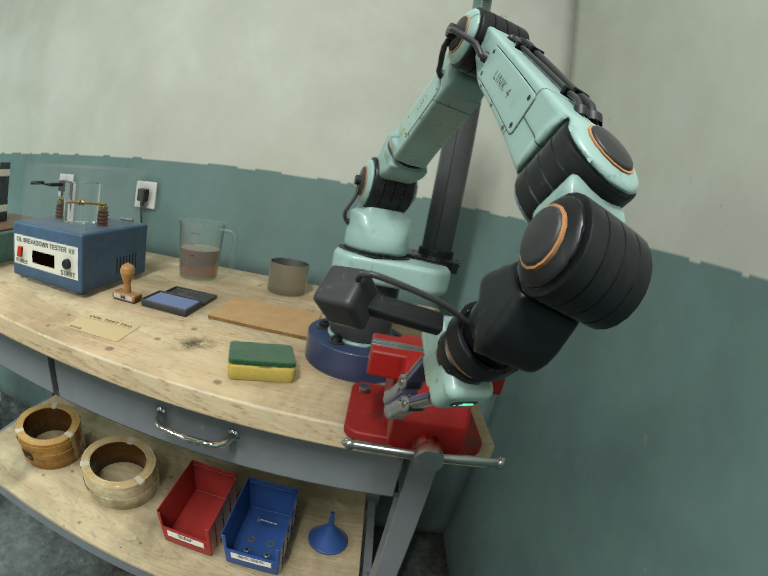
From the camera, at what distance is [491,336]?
0.554ft

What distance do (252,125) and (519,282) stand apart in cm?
102.5

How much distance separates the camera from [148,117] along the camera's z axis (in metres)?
0.96

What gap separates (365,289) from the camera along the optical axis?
7.45 inches

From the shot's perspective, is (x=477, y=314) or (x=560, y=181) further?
(x=477, y=314)

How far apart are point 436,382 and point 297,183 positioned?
2.953 feet

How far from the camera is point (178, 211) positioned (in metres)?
1.03

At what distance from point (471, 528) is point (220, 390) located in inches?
38.79

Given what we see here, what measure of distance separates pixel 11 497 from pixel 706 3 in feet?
6.67

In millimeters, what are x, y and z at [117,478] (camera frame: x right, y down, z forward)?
(-830, 593, 888)

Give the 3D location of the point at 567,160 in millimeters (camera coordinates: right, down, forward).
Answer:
(84, -58, 154)

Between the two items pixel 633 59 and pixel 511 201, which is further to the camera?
pixel 511 201

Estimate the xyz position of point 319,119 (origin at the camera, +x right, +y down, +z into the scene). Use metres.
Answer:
(-0.176, -0.461, 0.969)

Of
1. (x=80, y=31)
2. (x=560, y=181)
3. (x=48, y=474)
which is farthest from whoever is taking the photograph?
(x=80, y=31)

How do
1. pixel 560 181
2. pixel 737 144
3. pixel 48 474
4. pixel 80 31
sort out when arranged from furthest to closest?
pixel 80 31 > pixel 48 474 > pixel 737 144 > pixel 560 181

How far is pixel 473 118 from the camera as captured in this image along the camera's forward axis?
563mm

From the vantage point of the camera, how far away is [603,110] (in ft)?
2.37

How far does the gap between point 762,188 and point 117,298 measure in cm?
106.9

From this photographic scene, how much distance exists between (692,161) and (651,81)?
0.23 metres

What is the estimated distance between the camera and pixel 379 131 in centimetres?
97.5

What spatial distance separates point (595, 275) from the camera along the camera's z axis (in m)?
0.13

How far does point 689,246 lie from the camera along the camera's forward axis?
0.44 metres

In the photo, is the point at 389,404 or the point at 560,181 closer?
the point at 560,181
